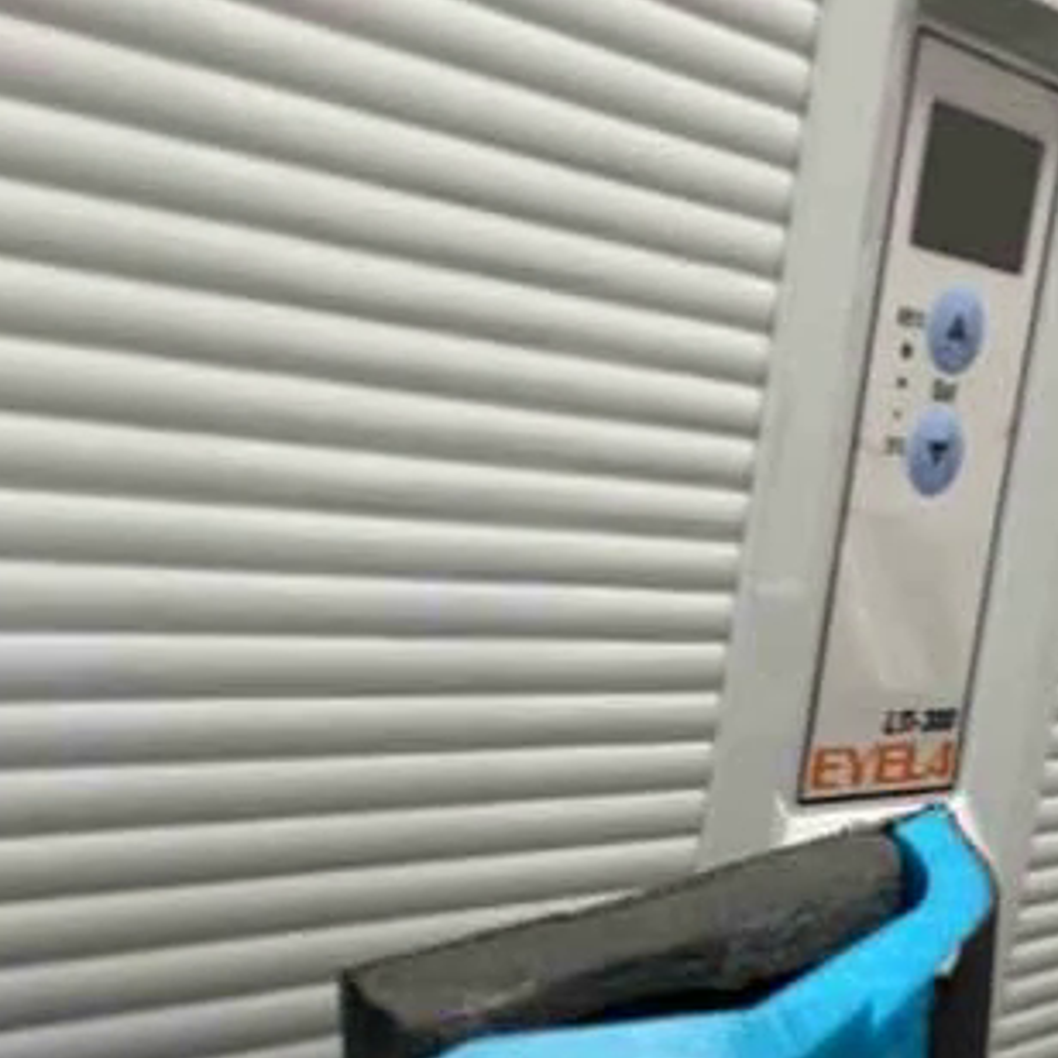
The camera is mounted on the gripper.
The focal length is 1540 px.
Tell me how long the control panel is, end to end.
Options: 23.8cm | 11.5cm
11.5cm
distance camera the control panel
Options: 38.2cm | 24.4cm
24.4cm
